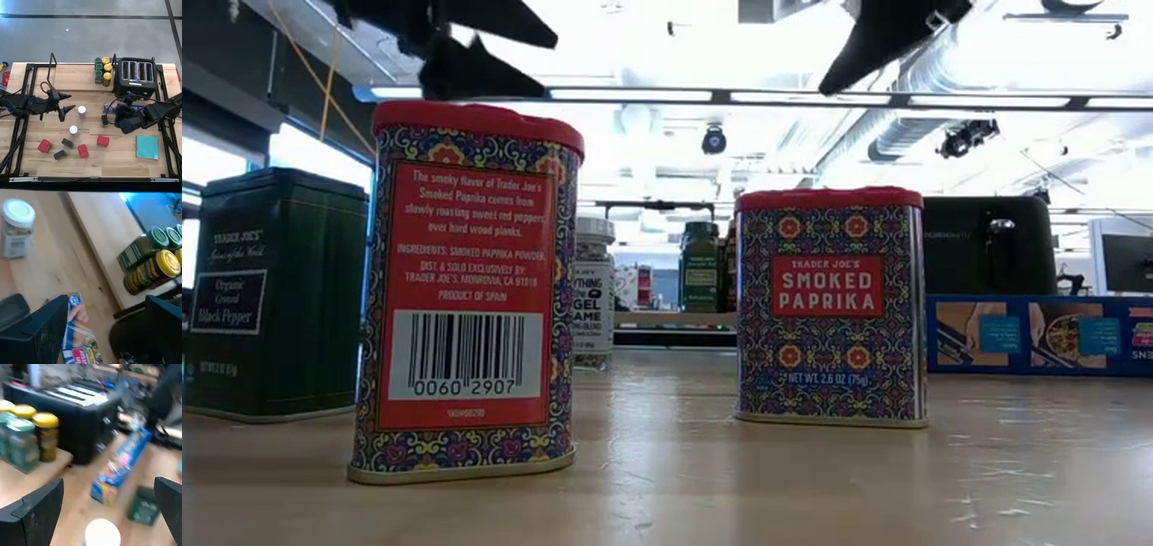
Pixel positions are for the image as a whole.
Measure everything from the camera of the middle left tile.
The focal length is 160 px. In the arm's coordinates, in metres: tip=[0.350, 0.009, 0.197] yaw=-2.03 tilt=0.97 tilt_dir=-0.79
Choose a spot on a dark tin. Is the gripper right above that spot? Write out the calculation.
Dark tin: pixel (3, 314)
Where the gripper would land: (43, 342)
Gap right in the image ≈ -0.067 m
Gap up in the image ≈ 0.016 m
Image right, in the arm's axes = (cos(yaw), sin(yaw)) = (cos(-2.03), sin(-2.03)) = (-0.443, -0.896)
Image up, in the arm's axes = (-sin(yaw), cos(yaw)) = (0.896, -0.443)
Move = gap right × image right + gap up × image up = -0.067 × (-0.443, -0.896) + 0.016 × (0.896, -0.443) = (0.044, 0.053) m
Goal = tip + move = (0.350, 0.009) + (0.044, 0.053) = (0.394, 0.062) m
Length of the move = √(0.044² + 0.053²) = 0.069 m
Lined up (within 0.02 m)? 0.069 ≥ 0.02, so no
